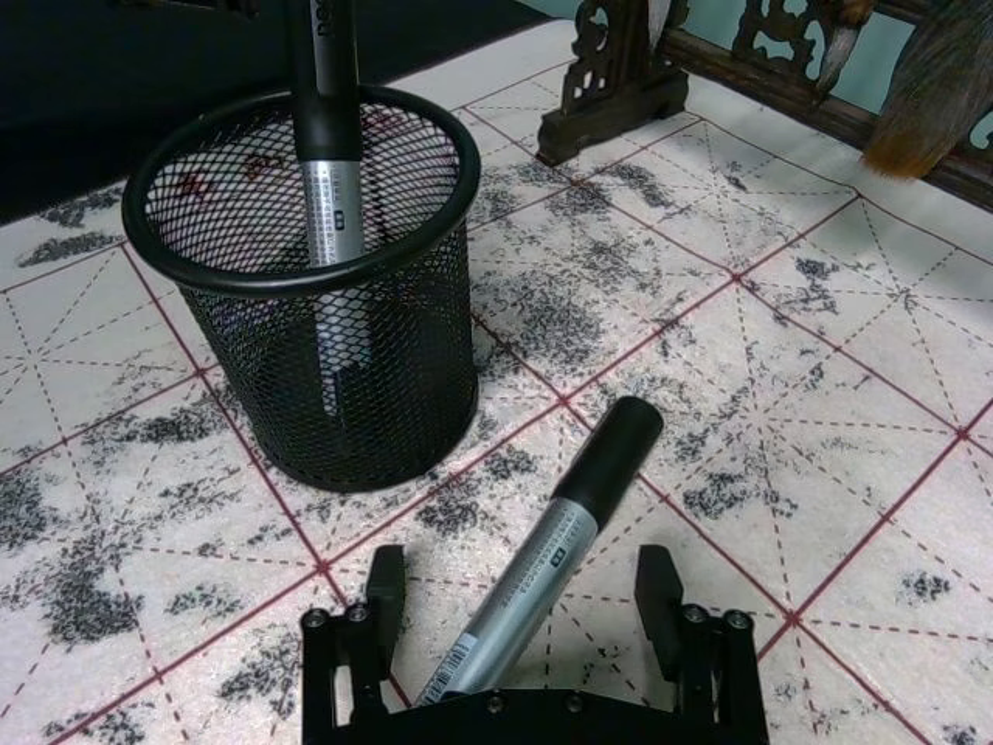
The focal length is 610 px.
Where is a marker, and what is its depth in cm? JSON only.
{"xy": [587, 495], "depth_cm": 18.8}
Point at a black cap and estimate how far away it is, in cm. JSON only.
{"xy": [615, 450], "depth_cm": 19.8}
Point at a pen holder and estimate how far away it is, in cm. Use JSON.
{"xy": [214, 216], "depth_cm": 19.0}
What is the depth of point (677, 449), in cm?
21.7
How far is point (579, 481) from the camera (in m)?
0.191
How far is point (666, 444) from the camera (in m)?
0.218
